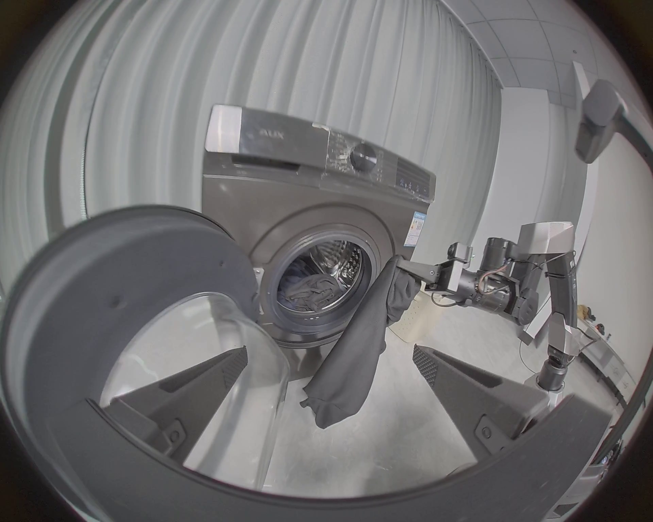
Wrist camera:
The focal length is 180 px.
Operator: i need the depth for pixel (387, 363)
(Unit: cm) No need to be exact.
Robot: 80cm
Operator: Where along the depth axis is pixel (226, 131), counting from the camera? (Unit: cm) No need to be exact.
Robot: 22cm
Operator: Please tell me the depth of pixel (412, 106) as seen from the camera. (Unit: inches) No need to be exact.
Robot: 33in
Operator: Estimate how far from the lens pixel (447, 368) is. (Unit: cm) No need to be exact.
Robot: 6cm
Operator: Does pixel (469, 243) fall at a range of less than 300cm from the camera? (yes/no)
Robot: Yes
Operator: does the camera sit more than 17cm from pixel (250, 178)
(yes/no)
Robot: Yes
